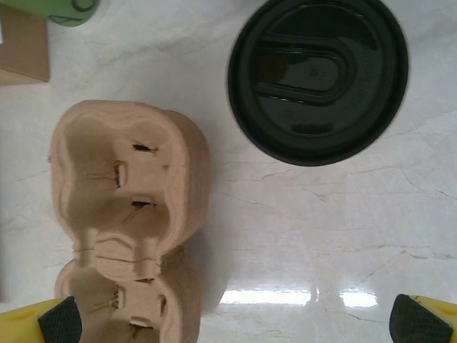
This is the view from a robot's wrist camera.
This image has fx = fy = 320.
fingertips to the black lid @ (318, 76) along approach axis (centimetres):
9.0
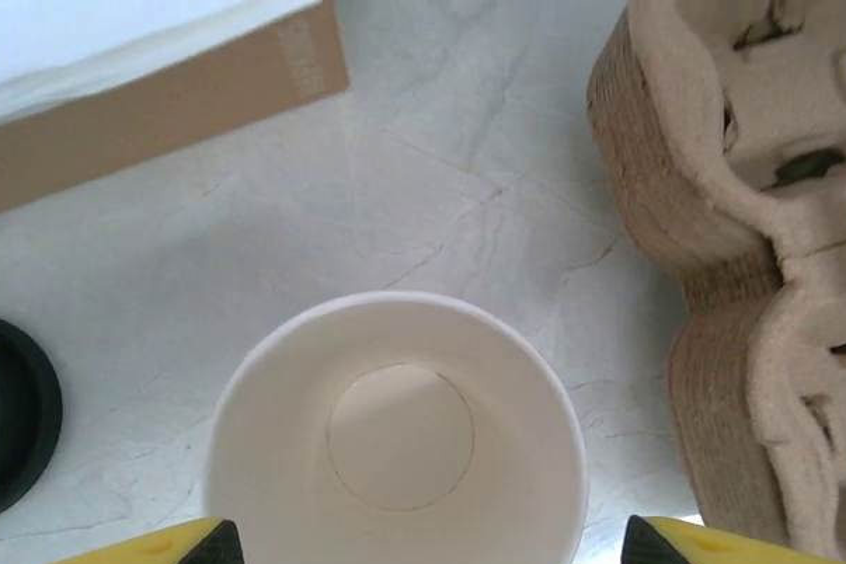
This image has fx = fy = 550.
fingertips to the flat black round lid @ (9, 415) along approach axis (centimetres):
11.4
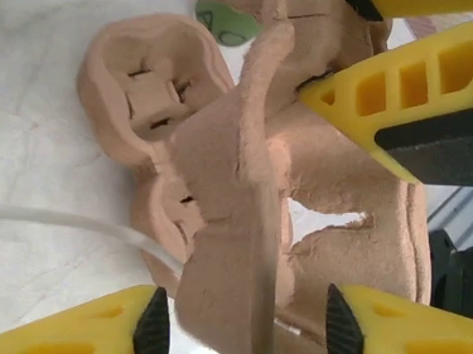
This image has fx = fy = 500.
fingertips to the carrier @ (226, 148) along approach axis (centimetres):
2.5
